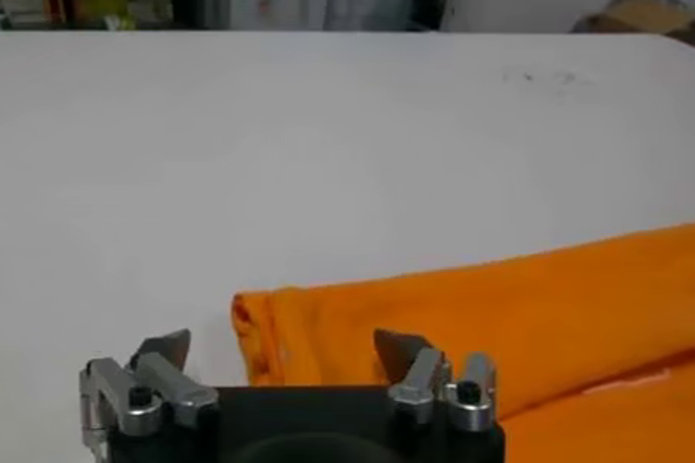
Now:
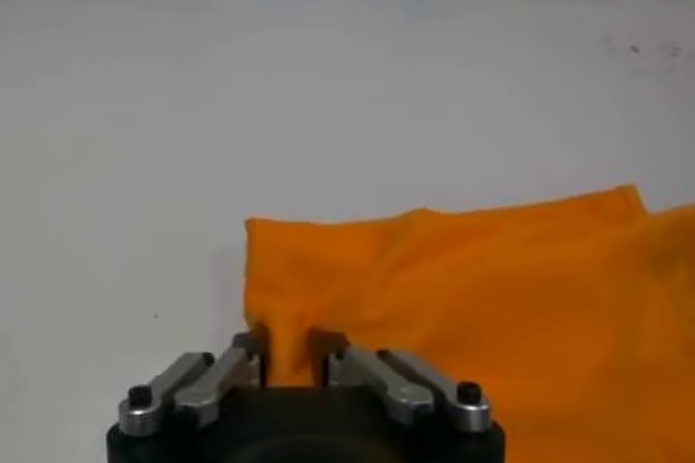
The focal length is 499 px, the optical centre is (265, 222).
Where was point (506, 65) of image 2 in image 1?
[395, 89]
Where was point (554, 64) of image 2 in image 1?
[444, 88]
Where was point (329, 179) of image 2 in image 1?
[182, 178]
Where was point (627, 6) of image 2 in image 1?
[538, 41]
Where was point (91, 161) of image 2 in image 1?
out of view
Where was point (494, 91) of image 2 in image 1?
[373, 109]
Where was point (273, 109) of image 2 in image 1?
[154, 123]
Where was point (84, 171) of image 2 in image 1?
out of view
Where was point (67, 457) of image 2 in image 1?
out of view
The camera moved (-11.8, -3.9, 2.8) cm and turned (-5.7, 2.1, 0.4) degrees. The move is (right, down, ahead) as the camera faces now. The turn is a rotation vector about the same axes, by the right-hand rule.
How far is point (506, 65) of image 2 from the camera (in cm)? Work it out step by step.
Same point in image 1: (395, 89)
Lens distortion: small
With the camera's turn undone = (395, 89) rotated by (5.7, -2.1, -0.4) degrees = (378, 35)
Shift in x = 378 - 506 = -128 px
Pixels from centre = 378 - 265 = 113 px
Depth = (focal length * move right - pixels from centre * move ahead) / shift = (499 * (-11.8) - 113 * 2.8) / (-128) = (-5888.2 - 316.4) / (-128) = -6204.6 / (-128) = 48.5 cm
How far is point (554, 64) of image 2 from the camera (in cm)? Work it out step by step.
Same point in image 1: (444, 88)
Lens distortion: small
With the camera's turn undone = (444, 88) rotated by (5.7, -2.1, -0.4) degrees = (428, 34)
Shift in x = 428 - 554 = -126 px
Pixels from centre = 428 - 265 = 163 px
Depth = (focal length * move right - pixels from centre * move ahead) / shift = (499 * (-11.8) - 163 * 2.8) / (-126) = (-5888.2 - 456.4) / (-126) = -6344.6 / (-126) = 50.4 cm
